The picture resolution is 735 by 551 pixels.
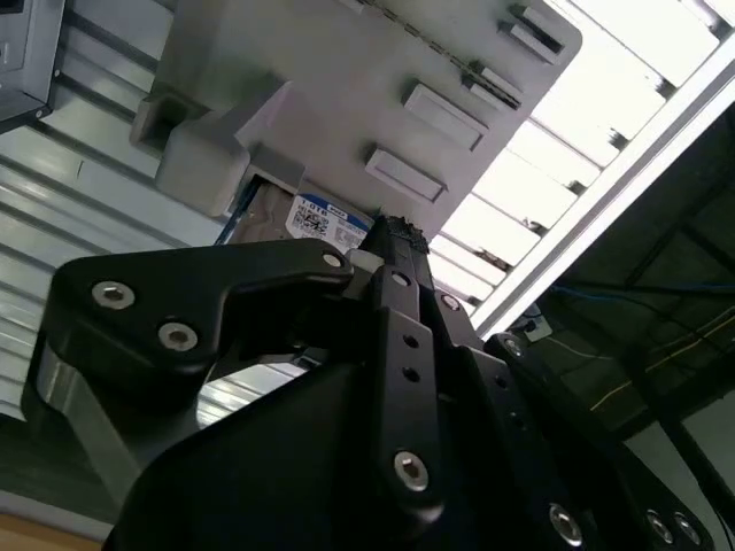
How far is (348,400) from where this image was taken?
82 mm

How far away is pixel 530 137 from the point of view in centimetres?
31.0

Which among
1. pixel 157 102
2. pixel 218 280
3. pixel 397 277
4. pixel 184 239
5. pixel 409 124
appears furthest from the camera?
pixel 184 239

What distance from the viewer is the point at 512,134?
0.302m

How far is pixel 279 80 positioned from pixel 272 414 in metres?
0.261

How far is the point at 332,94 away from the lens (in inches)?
11.39

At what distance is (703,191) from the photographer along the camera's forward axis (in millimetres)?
1158

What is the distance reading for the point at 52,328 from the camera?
0.069 metres

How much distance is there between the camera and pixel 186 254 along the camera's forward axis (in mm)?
88

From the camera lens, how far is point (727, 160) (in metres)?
1.118

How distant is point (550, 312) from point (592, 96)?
1161 mm

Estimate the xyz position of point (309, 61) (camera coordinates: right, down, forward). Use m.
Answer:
(-0.034, -0.131, 0.279)

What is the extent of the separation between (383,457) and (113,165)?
337mm

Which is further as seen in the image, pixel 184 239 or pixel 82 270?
pixel 184 239

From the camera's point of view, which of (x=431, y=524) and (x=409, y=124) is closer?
(x=431, y=524)

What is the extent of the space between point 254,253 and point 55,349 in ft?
0.138

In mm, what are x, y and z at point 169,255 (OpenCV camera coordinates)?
(-37, -3, 85)

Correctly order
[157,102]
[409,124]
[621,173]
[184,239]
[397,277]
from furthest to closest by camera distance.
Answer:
[184,239], [621,173], [409,124], [157,102], [397,277]

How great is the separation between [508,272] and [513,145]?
0.106 m

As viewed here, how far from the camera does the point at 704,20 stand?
0.887 ft

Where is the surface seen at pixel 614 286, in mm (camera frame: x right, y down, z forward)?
(665, 35, 1206)

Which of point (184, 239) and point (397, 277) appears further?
point (184, 239)

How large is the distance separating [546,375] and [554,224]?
0.262m
